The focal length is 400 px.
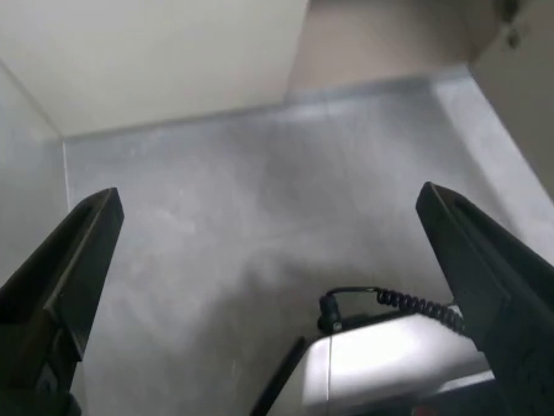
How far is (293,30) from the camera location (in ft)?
1.93

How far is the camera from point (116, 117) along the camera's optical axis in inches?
27.01

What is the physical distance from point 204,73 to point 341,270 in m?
0.43

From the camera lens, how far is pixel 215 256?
0.75m

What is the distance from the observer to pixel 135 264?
28.76 inches

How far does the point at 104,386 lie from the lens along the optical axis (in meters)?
0.66

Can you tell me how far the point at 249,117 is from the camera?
0.84m

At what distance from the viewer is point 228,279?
741 millimetres

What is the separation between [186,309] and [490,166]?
69.4 centimetres

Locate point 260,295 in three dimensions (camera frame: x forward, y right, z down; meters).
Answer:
(0.739, -0.031, 0.161)

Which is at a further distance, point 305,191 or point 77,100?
point 305,191

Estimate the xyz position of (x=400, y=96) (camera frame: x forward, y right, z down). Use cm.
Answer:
(91.0, 26.7, -24.2)

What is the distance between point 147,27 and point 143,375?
0.56 metres

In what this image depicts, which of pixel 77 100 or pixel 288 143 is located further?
pixel 288 143

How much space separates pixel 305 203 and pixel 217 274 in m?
0.22

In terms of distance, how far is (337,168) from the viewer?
0.84 m

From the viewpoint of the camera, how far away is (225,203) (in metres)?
0.78

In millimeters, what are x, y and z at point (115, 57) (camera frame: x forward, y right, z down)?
(541, -223, -208)

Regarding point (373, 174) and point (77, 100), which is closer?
point (77, 100)

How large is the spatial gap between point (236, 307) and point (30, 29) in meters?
0.53

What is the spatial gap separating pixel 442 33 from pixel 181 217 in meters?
0.64
